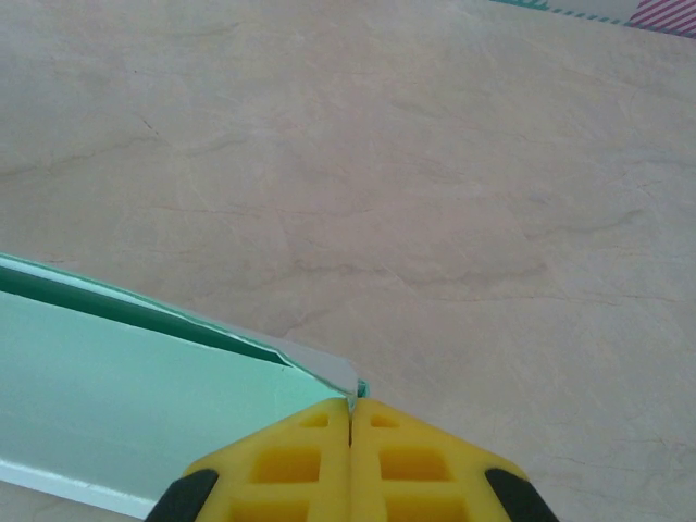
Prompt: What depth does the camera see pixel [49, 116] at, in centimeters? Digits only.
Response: 29.3

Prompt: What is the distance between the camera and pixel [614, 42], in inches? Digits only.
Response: 15.9

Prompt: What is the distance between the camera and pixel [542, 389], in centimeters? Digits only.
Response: 22.5

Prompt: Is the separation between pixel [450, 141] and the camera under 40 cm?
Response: Yes

